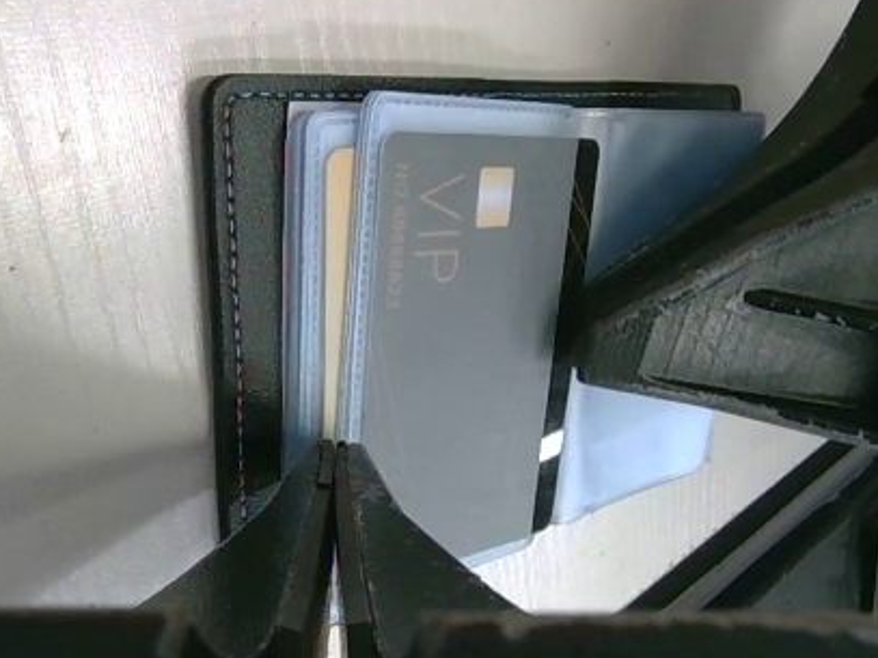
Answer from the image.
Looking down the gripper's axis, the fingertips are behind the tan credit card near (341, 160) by 2.9 cm.
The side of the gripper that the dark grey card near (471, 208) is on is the right.
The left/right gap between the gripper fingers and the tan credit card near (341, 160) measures 0.2 cm to the right.
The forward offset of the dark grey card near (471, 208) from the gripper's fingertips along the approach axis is 3.7 cm.
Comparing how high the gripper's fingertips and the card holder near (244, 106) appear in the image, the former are lower.
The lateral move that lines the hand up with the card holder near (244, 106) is 1.3 cm to the left.
